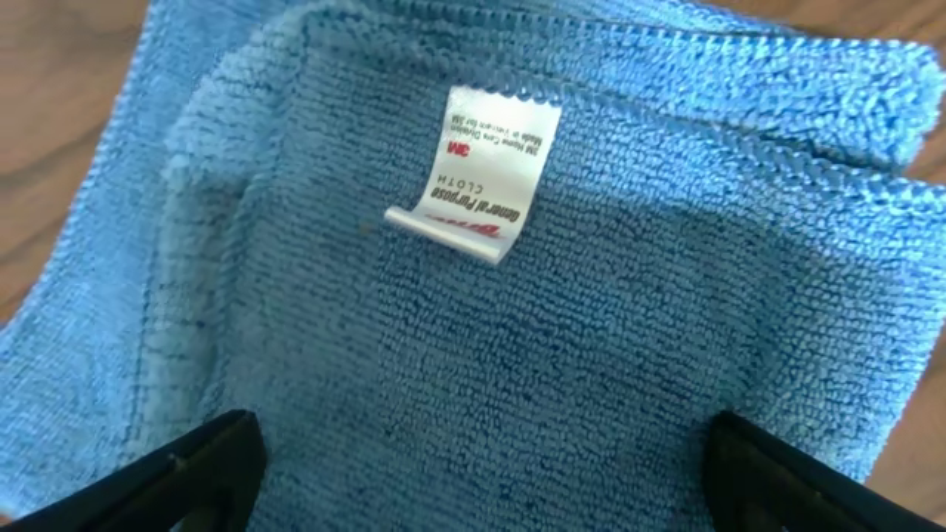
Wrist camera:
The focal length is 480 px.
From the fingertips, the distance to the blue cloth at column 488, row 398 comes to 0.9cm.
